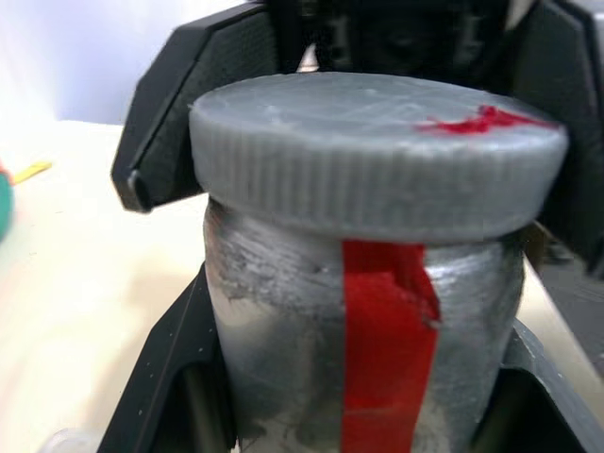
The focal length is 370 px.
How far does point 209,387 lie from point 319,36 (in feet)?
0.29

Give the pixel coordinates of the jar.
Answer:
[358,348]

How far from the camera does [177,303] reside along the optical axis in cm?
7.1

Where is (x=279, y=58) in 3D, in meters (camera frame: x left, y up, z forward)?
(0.005, 0.041, 0.089)

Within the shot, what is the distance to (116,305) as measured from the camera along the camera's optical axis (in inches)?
11.45

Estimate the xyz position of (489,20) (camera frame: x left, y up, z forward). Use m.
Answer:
(-0.045, 0.049, 0.086)

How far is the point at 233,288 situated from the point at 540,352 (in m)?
0.05

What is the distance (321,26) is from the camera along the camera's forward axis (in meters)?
0.10

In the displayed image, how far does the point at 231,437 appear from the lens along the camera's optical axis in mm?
66

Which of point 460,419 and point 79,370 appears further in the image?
point 79,370

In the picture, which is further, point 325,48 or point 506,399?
point 325,48

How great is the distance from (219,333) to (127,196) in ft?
0.09

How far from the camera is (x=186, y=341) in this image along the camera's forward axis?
6.2 centimetres

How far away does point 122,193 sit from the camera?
57 millimetres

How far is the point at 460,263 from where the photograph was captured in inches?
2.15

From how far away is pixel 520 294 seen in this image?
0.06 meters

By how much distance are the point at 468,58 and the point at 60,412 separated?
0.869 feet

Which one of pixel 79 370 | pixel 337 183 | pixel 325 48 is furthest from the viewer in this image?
pixel 79 370
